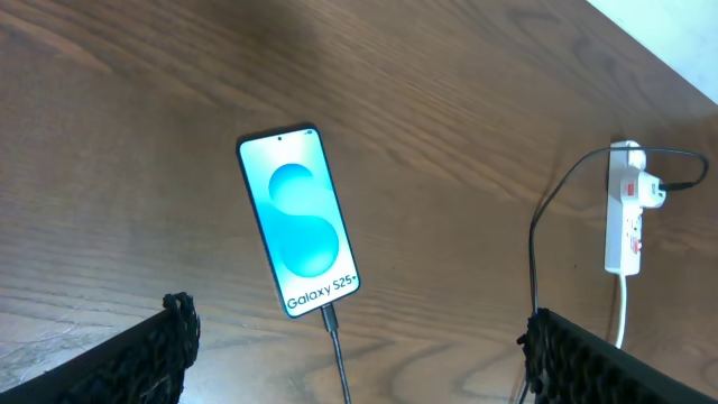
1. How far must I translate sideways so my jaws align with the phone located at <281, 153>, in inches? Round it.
Measured left/right from the fingertips, the phone located at <281, 153> sits 3 inches left.
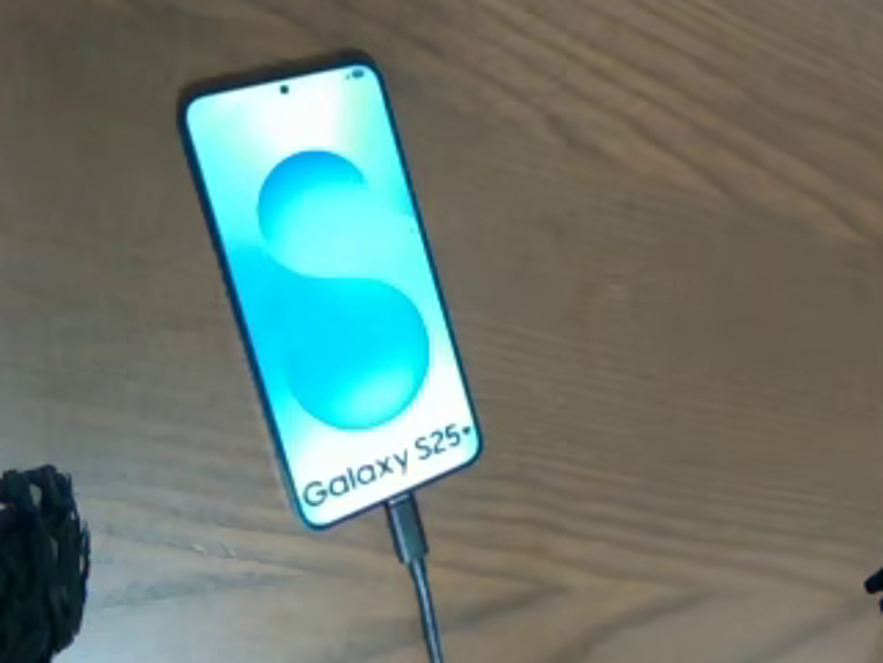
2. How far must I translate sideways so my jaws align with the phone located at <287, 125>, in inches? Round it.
Measured left/right from the fingertips, the phone located at <287, 125> sits 3 inches left.
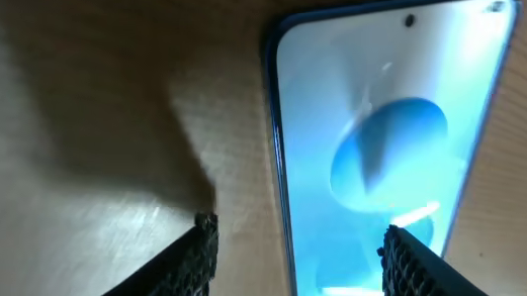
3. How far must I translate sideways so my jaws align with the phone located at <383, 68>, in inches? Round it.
Measured left/right from the fingertips, the phone located at <383, 68> sits 1 inch right.
